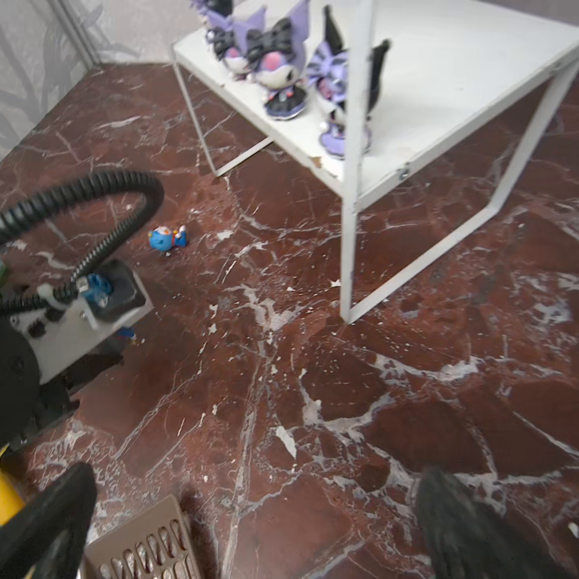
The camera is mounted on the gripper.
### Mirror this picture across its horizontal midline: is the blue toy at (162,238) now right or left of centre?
left

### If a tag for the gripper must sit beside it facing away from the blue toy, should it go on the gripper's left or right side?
right

